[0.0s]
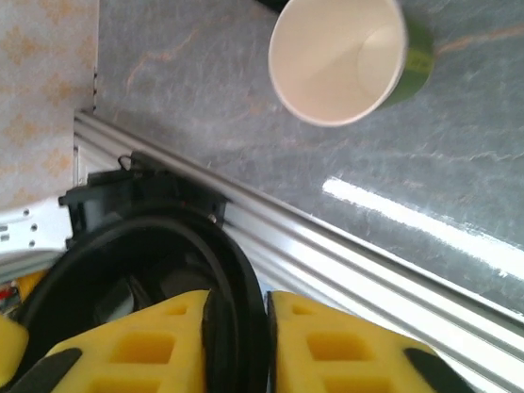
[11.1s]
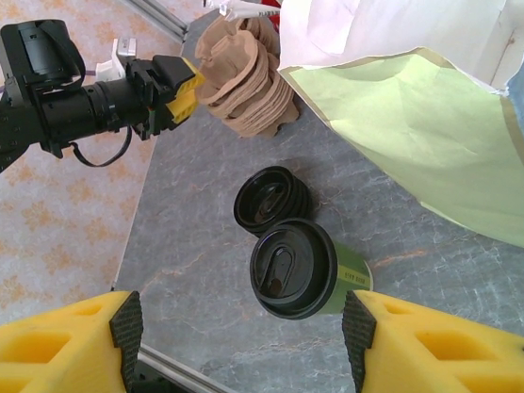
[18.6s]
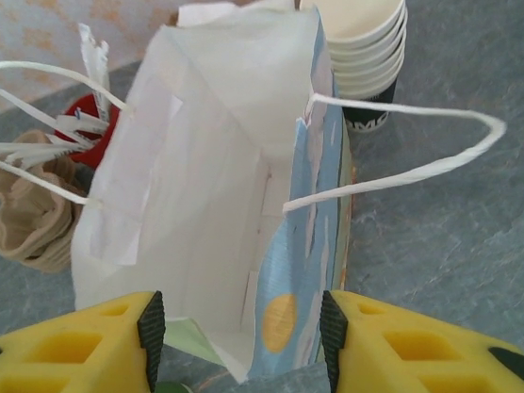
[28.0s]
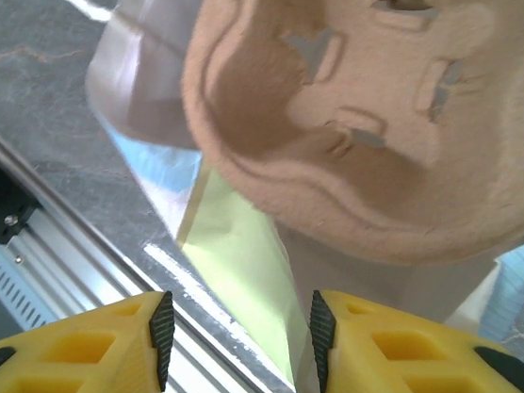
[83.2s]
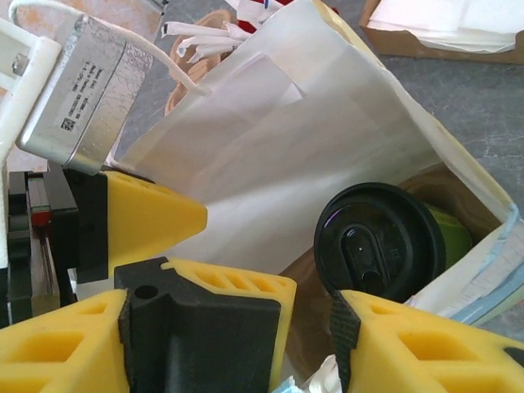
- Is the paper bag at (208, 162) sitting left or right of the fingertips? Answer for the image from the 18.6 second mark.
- Left
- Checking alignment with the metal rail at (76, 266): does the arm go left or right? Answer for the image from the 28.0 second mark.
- Left
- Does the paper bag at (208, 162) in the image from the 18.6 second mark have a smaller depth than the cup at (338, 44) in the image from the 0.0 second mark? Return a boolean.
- False
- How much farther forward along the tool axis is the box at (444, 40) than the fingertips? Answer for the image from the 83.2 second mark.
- 293 millimeters
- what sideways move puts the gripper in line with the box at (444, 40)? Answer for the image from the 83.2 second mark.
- Right 191 millimeters
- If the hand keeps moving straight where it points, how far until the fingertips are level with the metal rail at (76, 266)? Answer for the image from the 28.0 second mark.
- 258 millimeters
